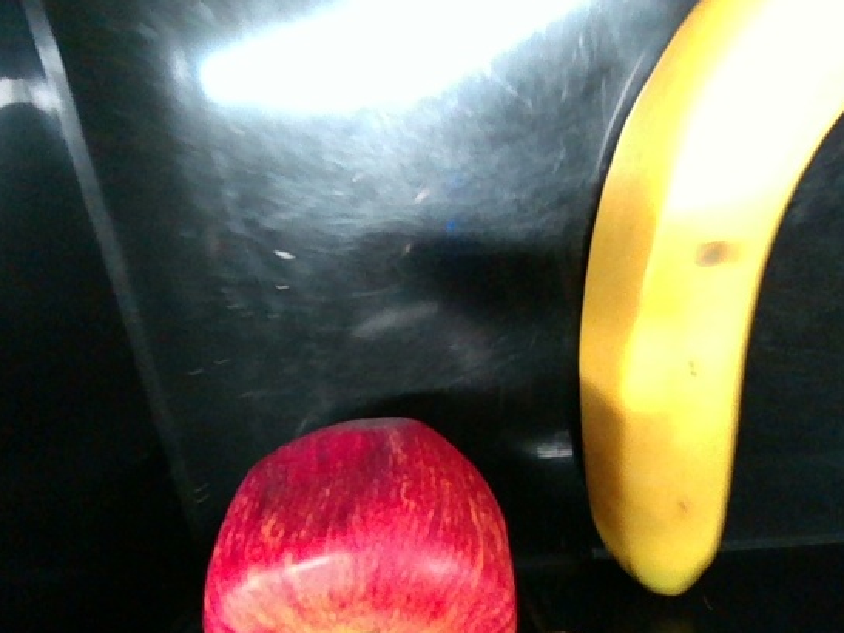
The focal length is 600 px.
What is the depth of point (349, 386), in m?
0.195
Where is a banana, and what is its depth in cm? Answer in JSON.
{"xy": [756, 74], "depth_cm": 12.4}
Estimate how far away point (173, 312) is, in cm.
18.9
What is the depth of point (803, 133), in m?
0.128
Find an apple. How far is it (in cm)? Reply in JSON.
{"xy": [358, 592], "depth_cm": 10.5}
